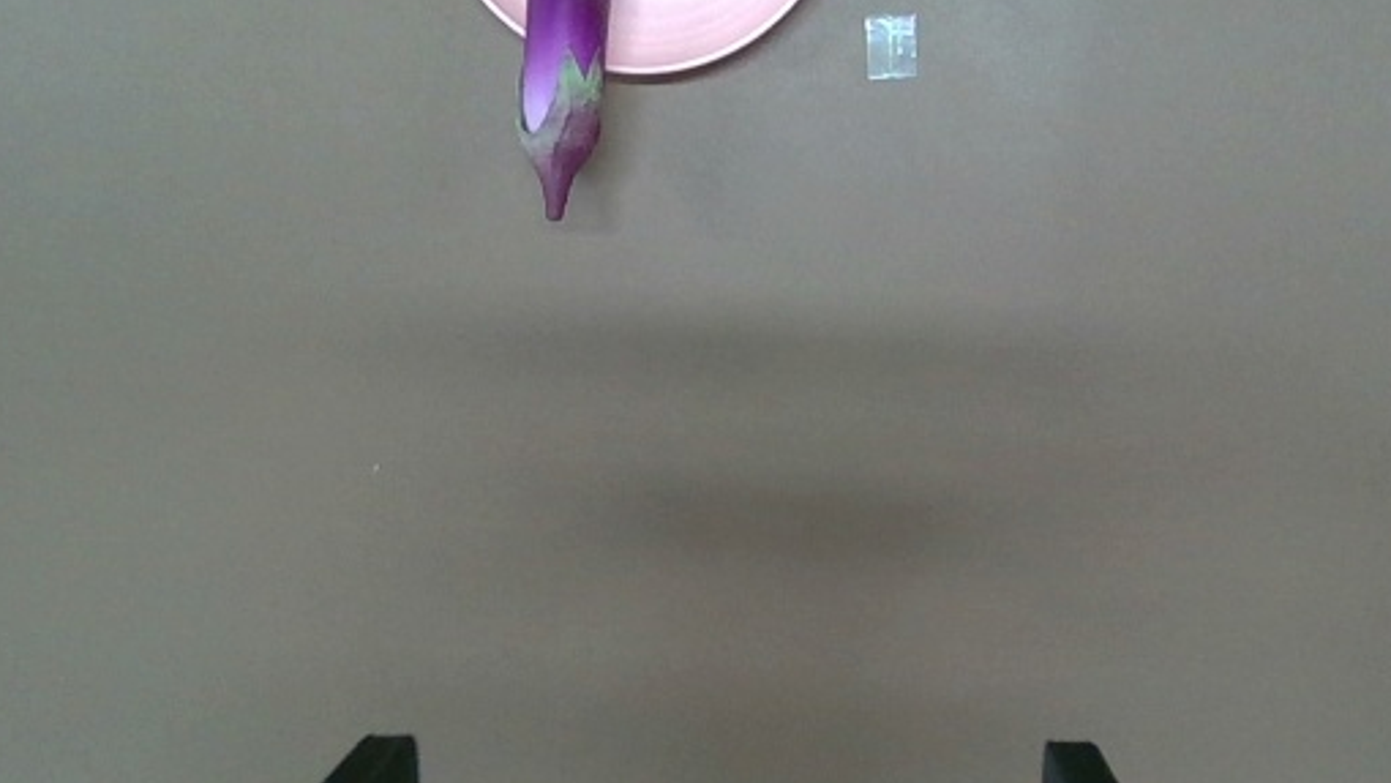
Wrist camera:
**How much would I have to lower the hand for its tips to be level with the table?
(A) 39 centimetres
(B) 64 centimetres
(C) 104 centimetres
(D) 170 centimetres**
A

